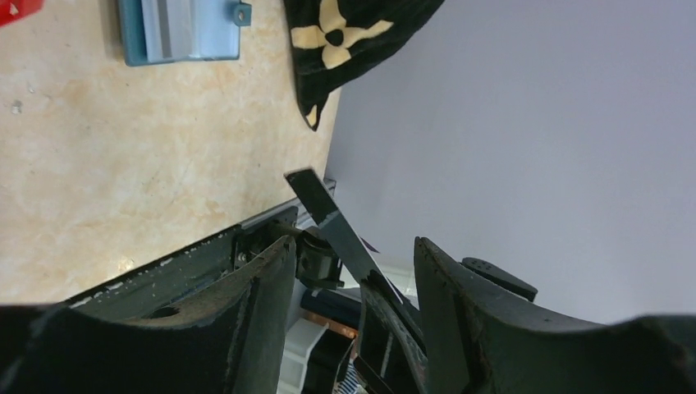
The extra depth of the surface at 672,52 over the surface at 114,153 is 32.3 cm.
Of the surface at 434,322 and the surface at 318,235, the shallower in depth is the surface at 434,322.
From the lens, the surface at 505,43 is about 71.2 cm away.
